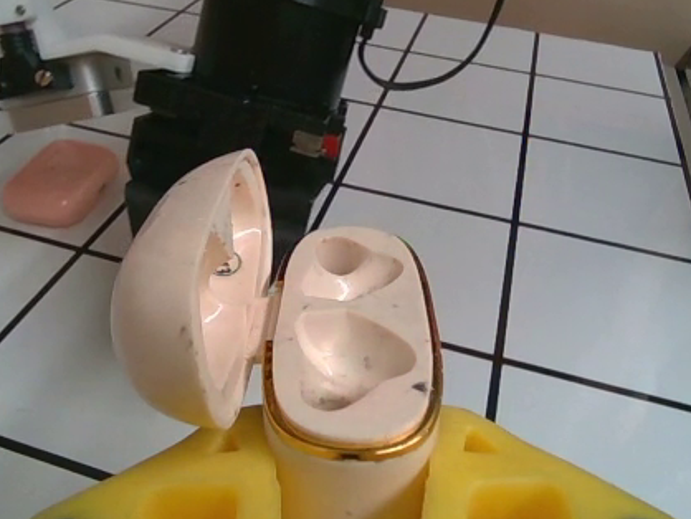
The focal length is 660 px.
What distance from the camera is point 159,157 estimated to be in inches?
8.28

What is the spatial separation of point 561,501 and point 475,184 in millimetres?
324

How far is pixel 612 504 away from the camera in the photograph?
68 millimetres

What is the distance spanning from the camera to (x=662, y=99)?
1.588 ft

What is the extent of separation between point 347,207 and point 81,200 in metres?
0.14

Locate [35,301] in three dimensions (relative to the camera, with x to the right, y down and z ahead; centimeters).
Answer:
(-13.7, 1.9, 28.7)

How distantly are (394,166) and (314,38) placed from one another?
18.2 cm

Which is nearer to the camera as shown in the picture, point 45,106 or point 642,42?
point 45,106

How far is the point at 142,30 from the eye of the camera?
513 millimetres

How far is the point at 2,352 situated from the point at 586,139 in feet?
1.18

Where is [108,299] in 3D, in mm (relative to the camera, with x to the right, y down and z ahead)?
(-106, 18, 291)

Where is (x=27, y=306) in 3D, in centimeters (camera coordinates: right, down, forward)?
(-14.0, 2.1, 28.4)

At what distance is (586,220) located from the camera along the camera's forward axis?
0.36 metres

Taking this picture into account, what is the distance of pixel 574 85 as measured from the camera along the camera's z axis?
19.43 inches

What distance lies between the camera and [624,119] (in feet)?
1.50

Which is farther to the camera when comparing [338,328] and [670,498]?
[670,498]

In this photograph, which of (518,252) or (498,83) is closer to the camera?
(518,252)

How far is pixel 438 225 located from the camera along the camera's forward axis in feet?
1.14

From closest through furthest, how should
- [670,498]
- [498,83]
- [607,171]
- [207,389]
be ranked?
[207,389] → [670,498] → [607,171] → [498,83]

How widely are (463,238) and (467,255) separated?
1.3 centimetres

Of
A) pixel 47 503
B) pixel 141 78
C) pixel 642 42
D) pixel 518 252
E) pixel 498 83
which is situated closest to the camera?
pixel 141 78

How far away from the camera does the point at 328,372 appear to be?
8.7 cm

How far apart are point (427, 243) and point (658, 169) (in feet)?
0.58
